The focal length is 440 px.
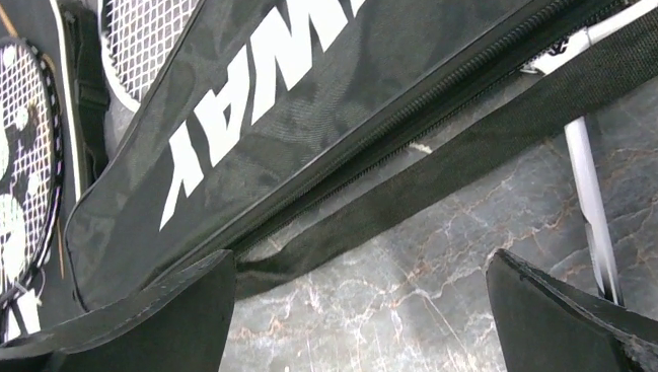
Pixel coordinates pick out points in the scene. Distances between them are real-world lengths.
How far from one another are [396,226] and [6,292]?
355 millimetres

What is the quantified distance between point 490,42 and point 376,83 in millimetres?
48

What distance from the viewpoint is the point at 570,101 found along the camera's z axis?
0.153 metres

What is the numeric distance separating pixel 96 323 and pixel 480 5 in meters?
0.159

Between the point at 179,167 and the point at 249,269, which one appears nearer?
the point at 249,269

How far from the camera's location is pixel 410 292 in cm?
18.6

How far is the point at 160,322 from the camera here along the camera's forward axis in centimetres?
9.6

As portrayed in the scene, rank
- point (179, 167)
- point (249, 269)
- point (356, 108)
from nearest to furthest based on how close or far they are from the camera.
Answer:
1. point (356, 108)
2. point (249, 269)
3. point (179, 167)

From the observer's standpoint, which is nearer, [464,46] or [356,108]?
[464,46]

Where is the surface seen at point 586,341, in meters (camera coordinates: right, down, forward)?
(0.049, 0.029, 0.078)

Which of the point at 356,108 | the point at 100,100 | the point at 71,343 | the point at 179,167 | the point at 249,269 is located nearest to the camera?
the point at 71,343

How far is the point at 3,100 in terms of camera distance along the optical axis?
428 mm

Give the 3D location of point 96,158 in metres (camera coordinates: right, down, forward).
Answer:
(-0.165, -0.019, 0.329)

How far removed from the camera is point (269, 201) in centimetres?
20.8

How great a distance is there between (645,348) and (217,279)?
10.7cm

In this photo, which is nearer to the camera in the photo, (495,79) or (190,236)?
(495,79)

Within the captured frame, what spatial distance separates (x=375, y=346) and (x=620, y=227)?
0.362 feet

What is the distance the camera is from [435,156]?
18.3 centimetres

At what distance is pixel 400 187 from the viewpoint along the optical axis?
191 mm

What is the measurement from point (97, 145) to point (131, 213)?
0.296 ft

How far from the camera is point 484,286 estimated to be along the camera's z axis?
16.7 centimetres

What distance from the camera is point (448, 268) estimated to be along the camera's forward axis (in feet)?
0.581

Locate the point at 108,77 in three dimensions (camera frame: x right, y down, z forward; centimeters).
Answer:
(-15.9, -7.9, 33.7)
